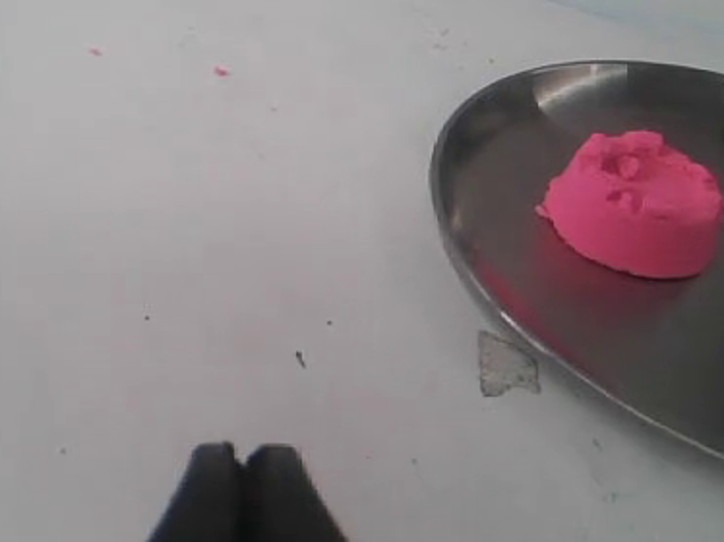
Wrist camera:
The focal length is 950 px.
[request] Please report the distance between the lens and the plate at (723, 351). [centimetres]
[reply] 34.1 centimetres.
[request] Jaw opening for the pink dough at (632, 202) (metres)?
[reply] 0.064 metres.
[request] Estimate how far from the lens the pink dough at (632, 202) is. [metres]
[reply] 0.364 metres.
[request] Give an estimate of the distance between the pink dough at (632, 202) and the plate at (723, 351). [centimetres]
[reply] 6.3 centimetres.
